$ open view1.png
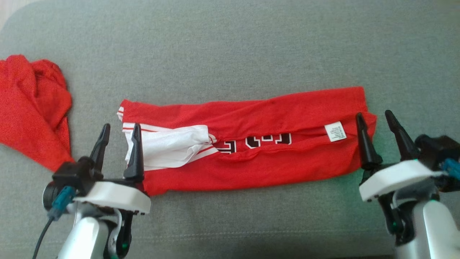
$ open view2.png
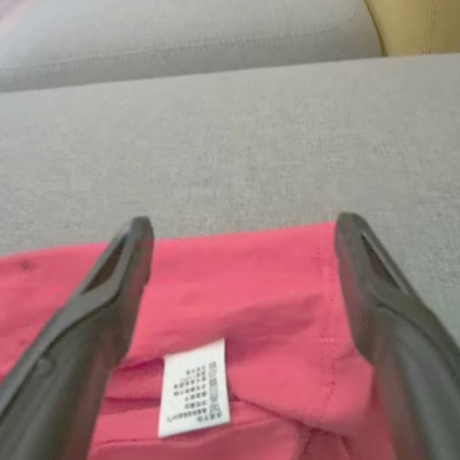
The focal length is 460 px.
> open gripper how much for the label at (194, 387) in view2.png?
1.0 inches
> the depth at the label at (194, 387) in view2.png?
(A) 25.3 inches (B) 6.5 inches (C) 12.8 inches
B
